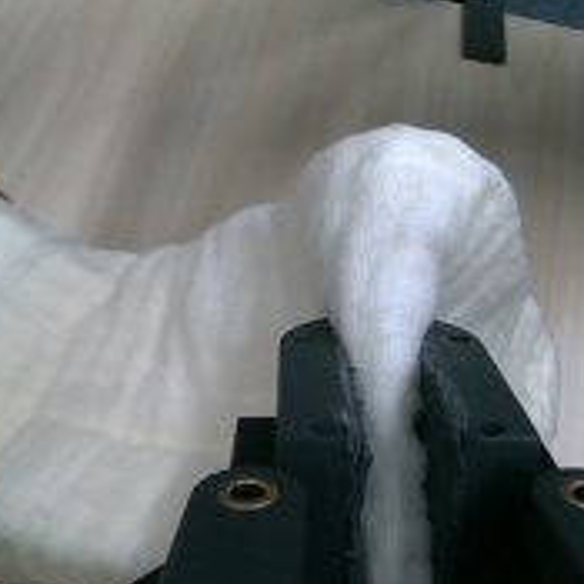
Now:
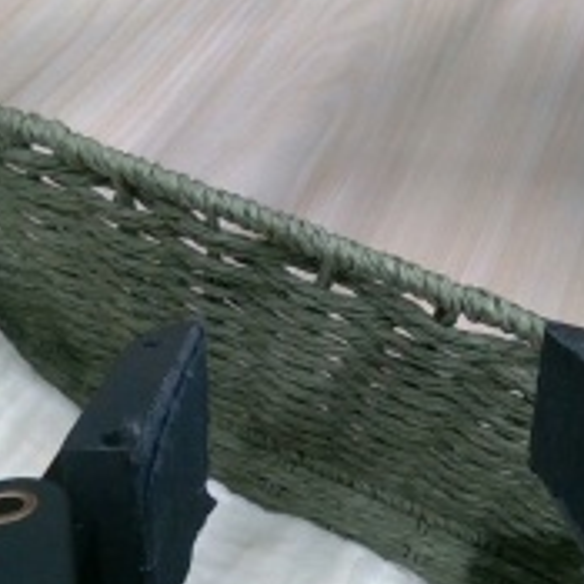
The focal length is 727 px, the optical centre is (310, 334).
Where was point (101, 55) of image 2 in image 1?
out of view
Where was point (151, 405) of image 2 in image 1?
on the gripper
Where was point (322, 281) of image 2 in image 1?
moved
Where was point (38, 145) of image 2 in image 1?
out of view
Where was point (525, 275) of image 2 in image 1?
out of view
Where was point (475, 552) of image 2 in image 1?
out of view
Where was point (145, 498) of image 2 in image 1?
on the gripper
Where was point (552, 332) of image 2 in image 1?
on the gripper
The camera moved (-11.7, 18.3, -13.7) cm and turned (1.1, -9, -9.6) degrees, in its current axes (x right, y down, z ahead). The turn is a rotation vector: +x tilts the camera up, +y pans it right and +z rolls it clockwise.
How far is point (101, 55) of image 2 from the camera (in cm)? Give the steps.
In image 1: out of view, so can't triangulate
Depth ≈ 35.1 cm
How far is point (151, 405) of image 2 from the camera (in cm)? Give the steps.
In image 1: it moves with the camera, so can't triangulate
Depth ≈ 8.0 cm
